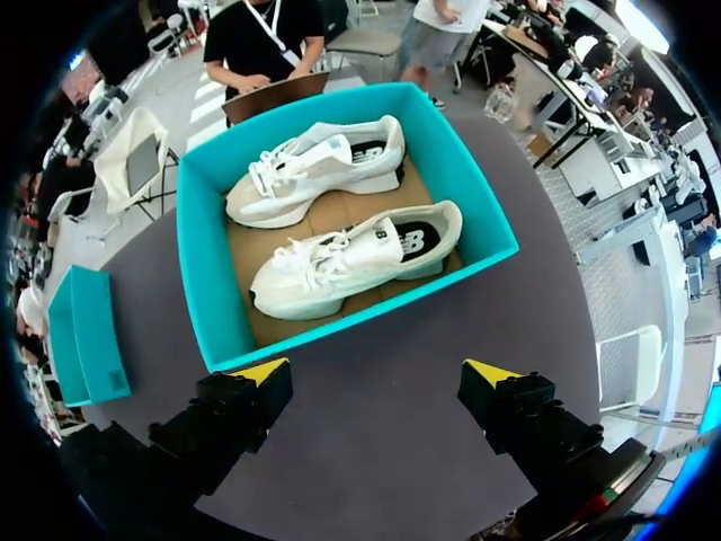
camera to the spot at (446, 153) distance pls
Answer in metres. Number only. 0.293
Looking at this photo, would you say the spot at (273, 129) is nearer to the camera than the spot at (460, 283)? yes
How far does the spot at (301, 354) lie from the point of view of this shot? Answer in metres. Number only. 0.332
